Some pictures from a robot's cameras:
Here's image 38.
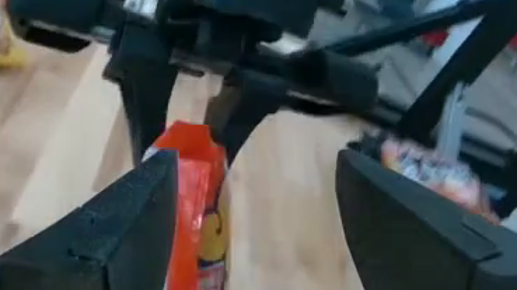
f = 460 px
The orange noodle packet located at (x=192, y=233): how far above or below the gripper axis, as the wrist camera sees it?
Down by 38 millimetres.
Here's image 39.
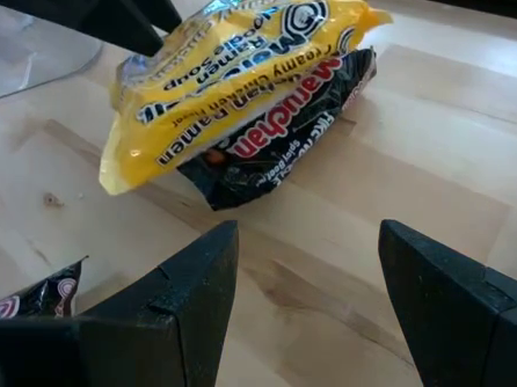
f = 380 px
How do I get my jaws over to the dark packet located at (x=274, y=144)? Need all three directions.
Left by 14 millimetres, up by 4 millimetres, forward by 92 millimetres.
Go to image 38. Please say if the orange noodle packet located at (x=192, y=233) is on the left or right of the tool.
Left.
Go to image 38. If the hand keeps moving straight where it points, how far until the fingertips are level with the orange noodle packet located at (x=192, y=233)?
25 millimetres.
